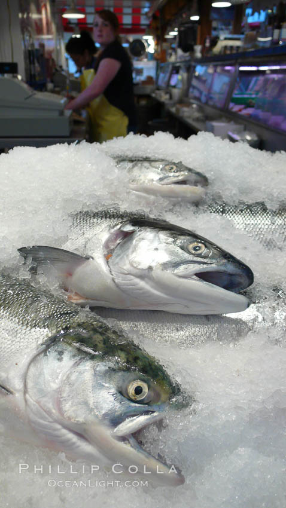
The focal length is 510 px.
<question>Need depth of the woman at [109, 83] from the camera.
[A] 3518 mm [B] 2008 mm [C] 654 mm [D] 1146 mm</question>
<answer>A</answer>
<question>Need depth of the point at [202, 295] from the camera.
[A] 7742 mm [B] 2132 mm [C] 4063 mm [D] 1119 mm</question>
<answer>D</answer>
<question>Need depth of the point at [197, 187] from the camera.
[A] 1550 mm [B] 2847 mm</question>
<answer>A</answer>
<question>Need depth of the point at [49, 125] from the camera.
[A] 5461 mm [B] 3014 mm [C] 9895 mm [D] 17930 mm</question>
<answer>B</answer>
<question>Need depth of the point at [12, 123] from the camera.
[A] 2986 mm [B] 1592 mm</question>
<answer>A</answer>
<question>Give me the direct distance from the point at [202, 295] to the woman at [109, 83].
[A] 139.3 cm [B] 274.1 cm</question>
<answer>B</answer>
